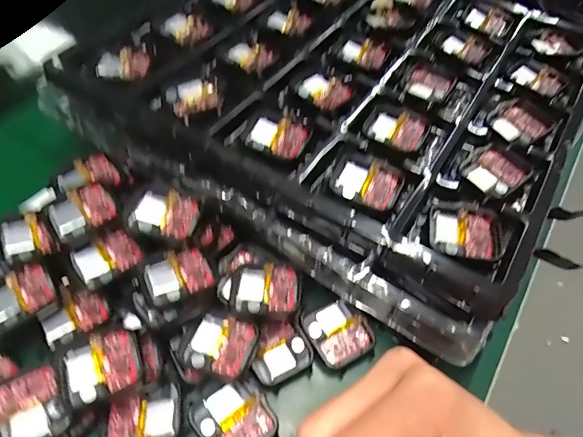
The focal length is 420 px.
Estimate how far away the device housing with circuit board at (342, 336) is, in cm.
26.5
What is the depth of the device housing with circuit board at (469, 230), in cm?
24.8
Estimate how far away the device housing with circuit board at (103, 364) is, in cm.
22.5
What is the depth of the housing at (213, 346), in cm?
24.5
